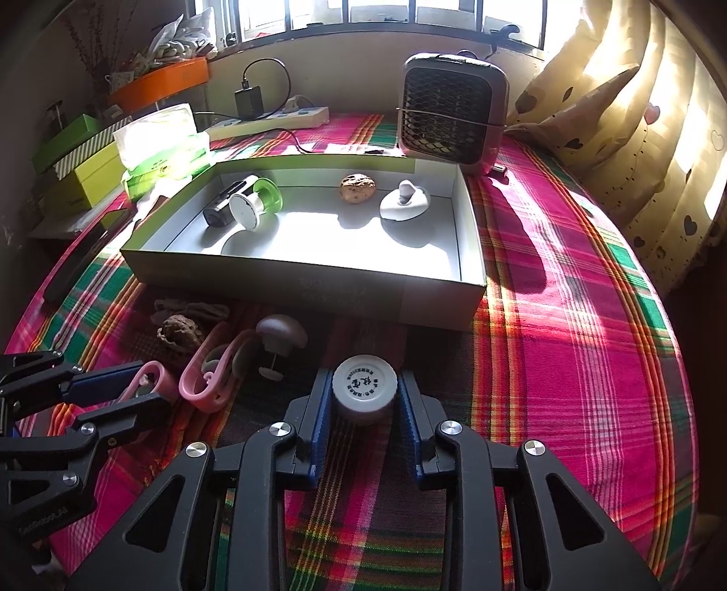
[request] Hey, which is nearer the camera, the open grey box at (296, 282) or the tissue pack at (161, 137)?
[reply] the open grey box
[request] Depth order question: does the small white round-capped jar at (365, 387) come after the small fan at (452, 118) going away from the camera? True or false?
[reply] false
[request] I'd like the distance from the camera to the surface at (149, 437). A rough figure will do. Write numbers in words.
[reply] ten centimetres
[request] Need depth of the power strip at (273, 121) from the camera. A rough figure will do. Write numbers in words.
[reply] forty centimetres
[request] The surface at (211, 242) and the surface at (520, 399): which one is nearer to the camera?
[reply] the surface at (520, 399)
